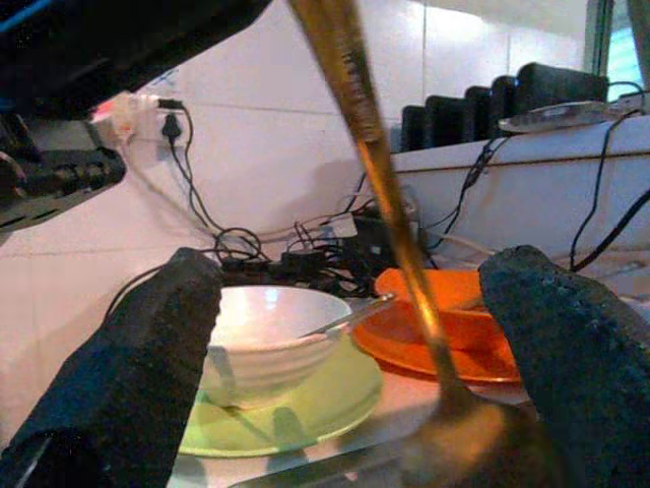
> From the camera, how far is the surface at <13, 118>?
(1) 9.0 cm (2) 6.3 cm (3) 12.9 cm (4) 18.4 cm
1
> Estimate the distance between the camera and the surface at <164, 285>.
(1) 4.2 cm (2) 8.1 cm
2
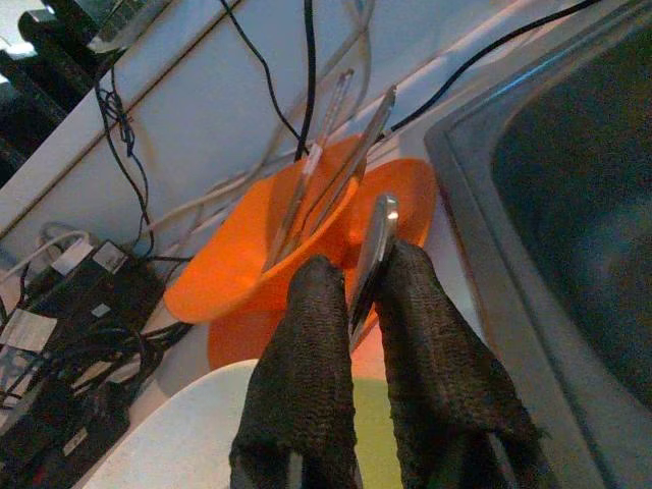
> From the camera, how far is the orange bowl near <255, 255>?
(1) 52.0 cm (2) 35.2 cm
2
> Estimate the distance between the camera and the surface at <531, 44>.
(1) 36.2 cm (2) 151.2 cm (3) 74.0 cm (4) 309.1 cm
1
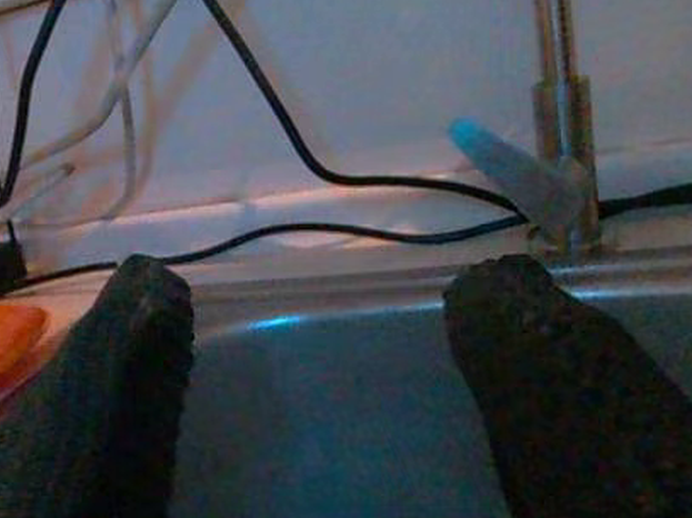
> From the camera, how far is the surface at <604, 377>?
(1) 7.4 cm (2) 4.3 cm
1
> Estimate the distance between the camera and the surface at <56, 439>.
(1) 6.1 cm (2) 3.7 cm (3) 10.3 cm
1
